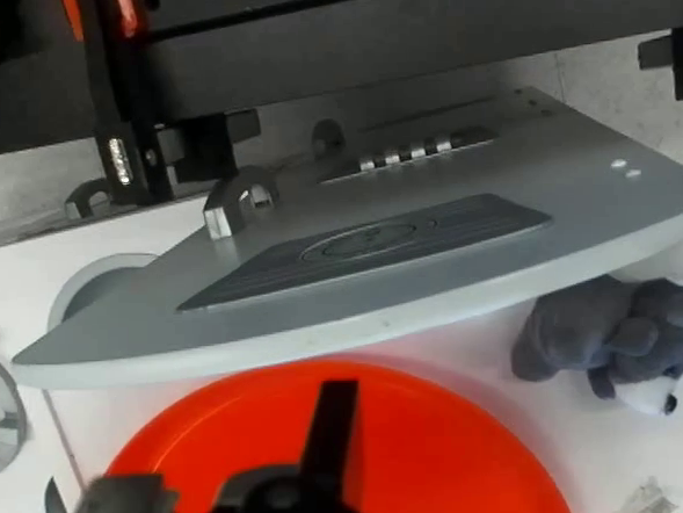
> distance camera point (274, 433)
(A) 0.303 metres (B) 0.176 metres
A
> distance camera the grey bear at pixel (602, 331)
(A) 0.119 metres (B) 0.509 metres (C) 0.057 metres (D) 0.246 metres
D
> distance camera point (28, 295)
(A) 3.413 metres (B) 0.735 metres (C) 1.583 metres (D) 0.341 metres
B
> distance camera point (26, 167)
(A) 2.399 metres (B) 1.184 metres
B
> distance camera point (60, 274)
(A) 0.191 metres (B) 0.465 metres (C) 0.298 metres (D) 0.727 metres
D
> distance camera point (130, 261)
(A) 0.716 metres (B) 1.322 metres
A
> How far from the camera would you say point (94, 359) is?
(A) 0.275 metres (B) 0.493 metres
A
